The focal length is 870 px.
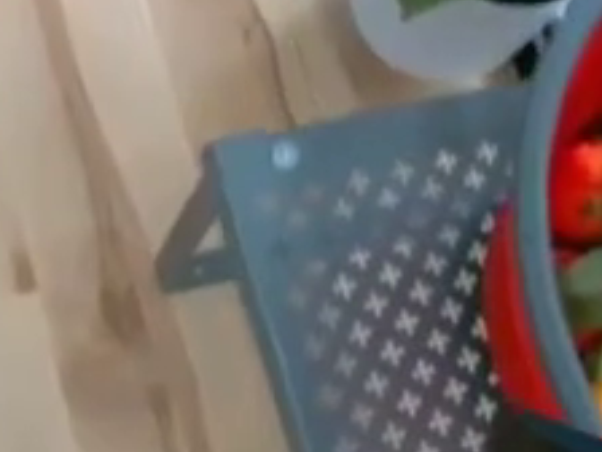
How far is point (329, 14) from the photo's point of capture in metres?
0.480

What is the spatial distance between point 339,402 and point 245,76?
9.03 inches

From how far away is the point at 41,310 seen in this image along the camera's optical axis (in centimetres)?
38.2

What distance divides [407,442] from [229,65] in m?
0.244

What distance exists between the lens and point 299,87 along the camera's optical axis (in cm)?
46.1

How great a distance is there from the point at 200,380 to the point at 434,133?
6.22 inches

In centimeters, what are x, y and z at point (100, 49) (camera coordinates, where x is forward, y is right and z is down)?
(43.5, -10.0, -8.7)

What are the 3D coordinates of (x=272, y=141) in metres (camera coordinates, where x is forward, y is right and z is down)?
(0.290, -0.010, -0.027)

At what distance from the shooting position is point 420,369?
27.8 centimetres

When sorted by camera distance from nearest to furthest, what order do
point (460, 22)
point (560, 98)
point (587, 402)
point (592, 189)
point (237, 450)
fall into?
point (587, 402)
point (560, 98)
point (592, 189)
point (237, 450)
point (460, 22)

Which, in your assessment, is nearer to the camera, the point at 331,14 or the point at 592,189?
the point at 592,189

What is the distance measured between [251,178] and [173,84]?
17.4 cm

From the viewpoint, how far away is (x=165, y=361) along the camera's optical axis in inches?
15.42

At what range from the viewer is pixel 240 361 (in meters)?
0.403

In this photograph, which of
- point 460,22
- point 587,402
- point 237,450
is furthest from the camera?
point 460,22

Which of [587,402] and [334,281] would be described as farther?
[334,281]

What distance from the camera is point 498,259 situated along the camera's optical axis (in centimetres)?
26.2

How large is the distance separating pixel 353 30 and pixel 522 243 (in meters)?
0.293

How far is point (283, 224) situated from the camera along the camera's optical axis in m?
0.281

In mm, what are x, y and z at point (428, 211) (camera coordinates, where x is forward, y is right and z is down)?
(298, 40, -4)

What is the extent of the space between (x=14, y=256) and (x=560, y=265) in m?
0.234

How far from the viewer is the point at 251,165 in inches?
11.21

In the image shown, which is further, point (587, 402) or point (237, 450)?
point (237, 450)
